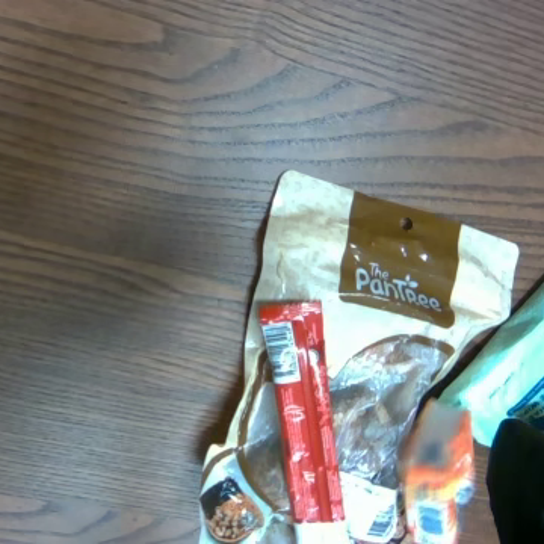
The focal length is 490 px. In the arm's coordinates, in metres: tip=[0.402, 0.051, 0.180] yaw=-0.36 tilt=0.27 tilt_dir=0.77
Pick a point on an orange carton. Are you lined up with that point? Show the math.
Orange carton: pixel (437, 466)
Where the gripper would land: (179, 264)
Error right in the image ≈ 0.138 m
Error up in the image ≈ -0.106 m
Image right, in the arm's axes = (cos(yaw), sin(yaw)) = (cos(-0.36), sin(-0.36)) = (0.936, -0.352)
Image up, in the arm's axes = (-sin(yaw), cos(yaw)) = (0.352, 0.936)
Move = error right · image right + error up · image up = 0.138 · (0.936, -0.352) + (-0.106) · (0.352, 0.936) = (0.092, -0.148) m
New position = tip + move = (0.402, 0.051) + (0.092, -0.148) = (0.494, -0.097) m
Length of the move = √(0.092² + (-0.148)²) = 0.174 m
Lined up (within 0.02 m)? 0.174 ≥ 0.02, so no
